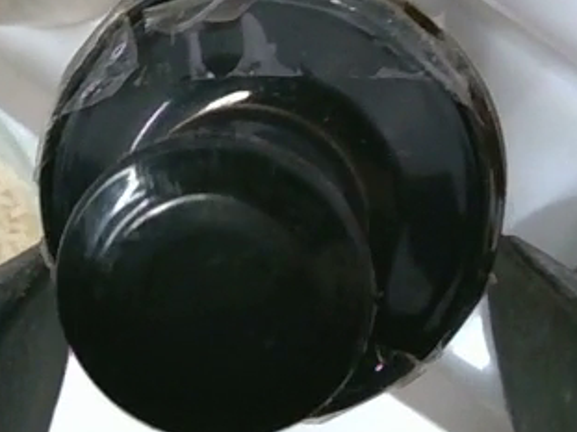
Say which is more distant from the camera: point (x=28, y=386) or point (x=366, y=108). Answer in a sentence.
Looking at point (x=28, y=386) and point (x=366, y=108), the one further back is point (x=28, y=386).
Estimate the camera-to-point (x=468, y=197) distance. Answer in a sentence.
From the viewpoint of this photo, point (x=468, y=197) is 106 millimetres away.
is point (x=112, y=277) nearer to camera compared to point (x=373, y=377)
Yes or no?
yes
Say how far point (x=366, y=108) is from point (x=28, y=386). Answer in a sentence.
From point (x=366, y=108) to point (x=28, y=386) it is 68 millimetres.
